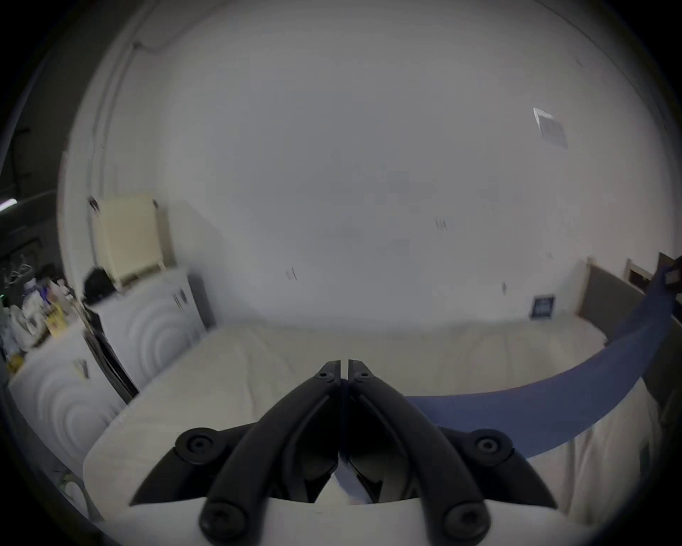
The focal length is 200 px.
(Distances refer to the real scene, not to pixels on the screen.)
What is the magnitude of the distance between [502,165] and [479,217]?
0.25 m

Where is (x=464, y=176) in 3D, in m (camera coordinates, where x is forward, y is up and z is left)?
(0.626, 0.375, -0.473)

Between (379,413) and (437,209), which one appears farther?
(437,209)

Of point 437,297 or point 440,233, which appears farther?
point 437,297

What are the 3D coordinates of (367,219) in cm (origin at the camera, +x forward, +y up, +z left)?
(76.2, 21.1, -10.2)

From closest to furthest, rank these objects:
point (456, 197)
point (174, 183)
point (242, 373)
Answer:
point (242, 373) < point (456, 197) < point (174, 183)

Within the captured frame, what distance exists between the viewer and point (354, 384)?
85 millimetres

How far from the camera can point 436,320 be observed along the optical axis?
0.83 metres

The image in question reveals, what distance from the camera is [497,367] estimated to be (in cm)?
47.8

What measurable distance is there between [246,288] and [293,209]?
0.50 metres

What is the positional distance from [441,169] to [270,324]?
40.26 inches

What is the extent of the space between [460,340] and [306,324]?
674mm

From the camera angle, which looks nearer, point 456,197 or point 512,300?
point 456,197

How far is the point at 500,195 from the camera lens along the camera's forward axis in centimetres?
61.3

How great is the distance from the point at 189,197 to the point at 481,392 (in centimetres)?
155.3

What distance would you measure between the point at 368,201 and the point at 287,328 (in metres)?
0.61

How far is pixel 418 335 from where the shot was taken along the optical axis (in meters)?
0.72

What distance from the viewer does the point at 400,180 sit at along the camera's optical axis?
0.69m

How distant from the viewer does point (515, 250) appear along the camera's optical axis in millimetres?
666

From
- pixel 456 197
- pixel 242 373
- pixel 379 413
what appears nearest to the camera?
pixel 379 413

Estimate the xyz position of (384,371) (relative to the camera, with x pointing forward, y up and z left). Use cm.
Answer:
(56.4, -30.1, -13.2)

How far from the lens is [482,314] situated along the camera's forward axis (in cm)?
78.3

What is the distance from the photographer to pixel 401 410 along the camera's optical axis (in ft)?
0.20
